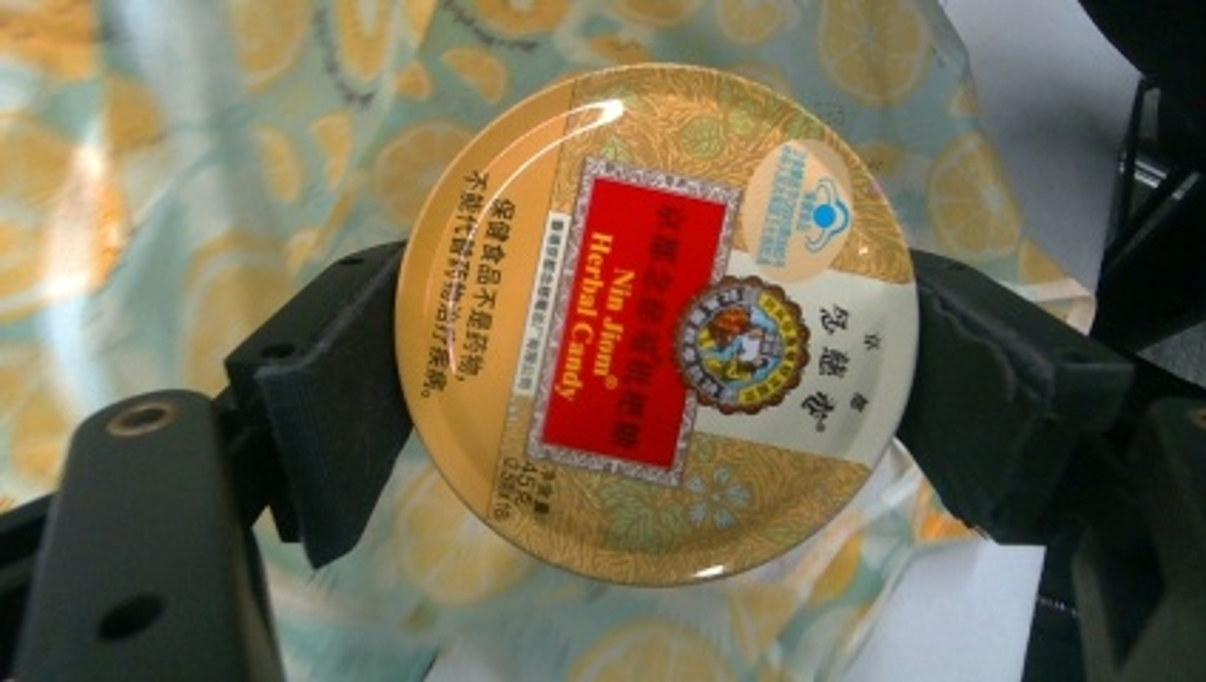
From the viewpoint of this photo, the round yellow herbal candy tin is 0.074 m away.
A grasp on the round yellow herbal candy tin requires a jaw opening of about 0.063 m.
